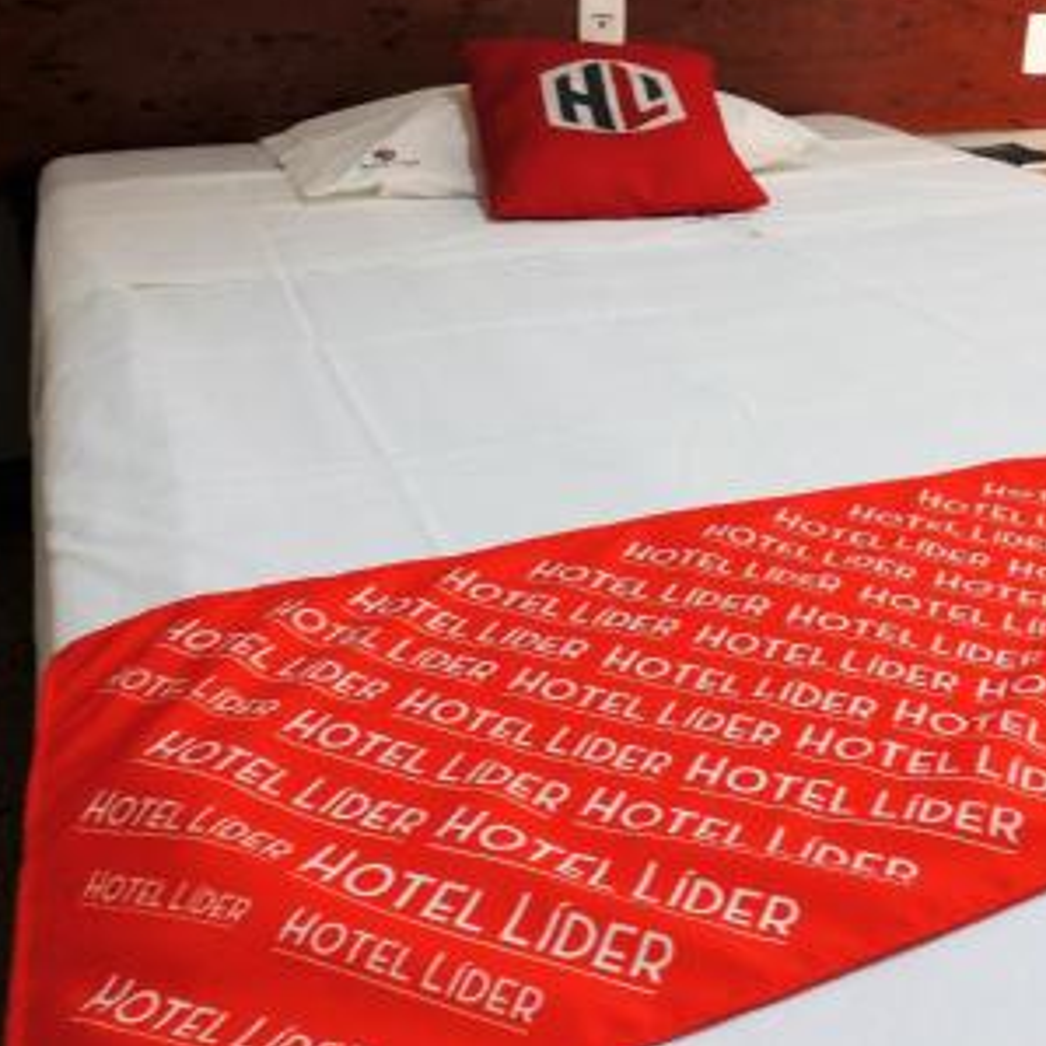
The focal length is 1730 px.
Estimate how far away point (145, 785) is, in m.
1.036
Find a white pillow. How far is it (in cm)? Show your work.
Location: (449, 148)
Edge pixels: (267, 148), (813, 134)
Size in the image = √((813 - 267)² + (148 - 134)²) = 546 px
Physical size ≈ 62.6 cm
Distance = focal length × physical size / size in the image = 1730 × 62.6 / 546 = 198.3 cm
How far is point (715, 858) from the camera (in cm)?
100.8
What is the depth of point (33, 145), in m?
2.022
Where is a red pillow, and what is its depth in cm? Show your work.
Location: (603, 131)
Edge pixels: (474, 99), (767, 197)
Size in the image = √((767 - 474)² + (197 - 99)²) = 309 px
Physical size ≈ 35.3 cm
Distance = focal length × physical size / size in the image = 1730 × 35.3 / 309 = 197.6 cm
